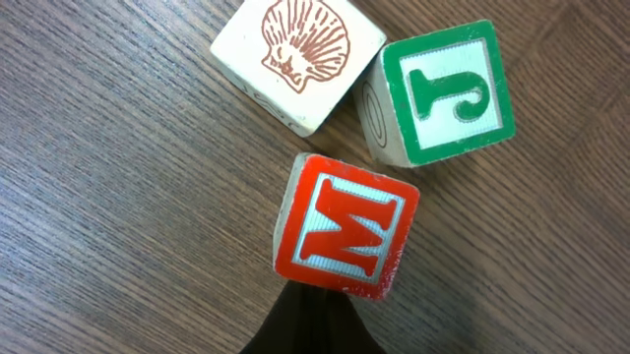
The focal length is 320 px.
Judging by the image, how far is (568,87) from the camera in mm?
113

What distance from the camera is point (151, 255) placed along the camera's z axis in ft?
0.335

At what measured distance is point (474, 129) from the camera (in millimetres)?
78

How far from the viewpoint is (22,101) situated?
0.308 feet

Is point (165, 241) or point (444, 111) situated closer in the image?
point (444, 111)

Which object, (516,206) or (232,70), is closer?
(232,70)

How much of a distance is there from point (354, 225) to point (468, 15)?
0.275 ft

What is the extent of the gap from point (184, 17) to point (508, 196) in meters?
0.124

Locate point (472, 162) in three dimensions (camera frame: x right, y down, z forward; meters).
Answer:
(0.055, -0.005, 0.111)

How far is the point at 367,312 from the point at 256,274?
41 millimetres

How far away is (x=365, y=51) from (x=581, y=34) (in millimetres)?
92

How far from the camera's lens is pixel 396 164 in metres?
0.085

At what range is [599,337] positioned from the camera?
12.4cm

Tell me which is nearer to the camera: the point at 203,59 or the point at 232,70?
the point at 232,70

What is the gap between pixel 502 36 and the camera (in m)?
0.109

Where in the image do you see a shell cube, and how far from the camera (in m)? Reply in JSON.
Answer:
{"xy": [295, 54], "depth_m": 0.073}

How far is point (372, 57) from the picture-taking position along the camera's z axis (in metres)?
0.075

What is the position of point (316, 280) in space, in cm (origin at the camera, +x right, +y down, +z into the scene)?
(0.0, 2.5, 7.7)
